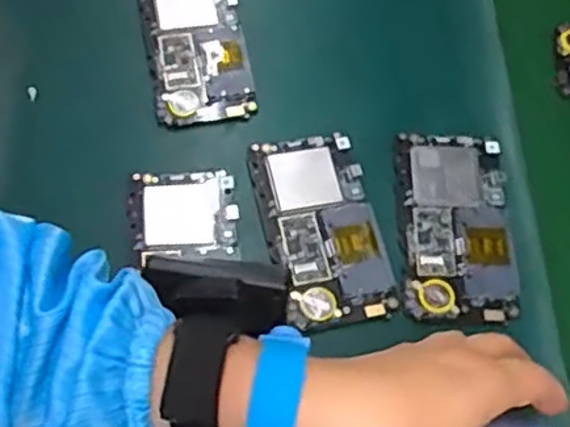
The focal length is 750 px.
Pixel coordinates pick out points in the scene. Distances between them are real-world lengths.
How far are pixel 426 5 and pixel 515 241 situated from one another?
7.70 inches

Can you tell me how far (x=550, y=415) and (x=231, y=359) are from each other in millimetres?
171

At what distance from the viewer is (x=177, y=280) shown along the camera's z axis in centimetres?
34.7

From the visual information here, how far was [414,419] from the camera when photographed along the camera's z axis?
0.296m

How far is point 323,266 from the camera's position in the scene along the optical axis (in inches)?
17.73

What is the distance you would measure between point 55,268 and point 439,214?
24.8 cm

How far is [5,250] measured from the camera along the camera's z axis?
1.028 feet

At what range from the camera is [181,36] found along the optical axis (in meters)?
0.522

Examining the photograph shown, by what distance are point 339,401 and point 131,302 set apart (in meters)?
0.095

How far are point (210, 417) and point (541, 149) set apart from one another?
1.473ft

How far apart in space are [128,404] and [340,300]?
0.176 meters

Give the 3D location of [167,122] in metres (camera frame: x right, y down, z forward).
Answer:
(-0.078, -0.059, 0.492)

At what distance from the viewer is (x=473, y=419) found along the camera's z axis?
0.304 meters

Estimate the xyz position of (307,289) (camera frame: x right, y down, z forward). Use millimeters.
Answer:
(13, 45, 440)

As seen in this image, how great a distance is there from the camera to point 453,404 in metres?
0.303

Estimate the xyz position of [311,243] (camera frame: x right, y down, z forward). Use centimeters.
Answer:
(1.5, 1.9, 45.6)

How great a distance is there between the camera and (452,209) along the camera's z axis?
0.472 meters

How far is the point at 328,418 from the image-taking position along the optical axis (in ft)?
0.977
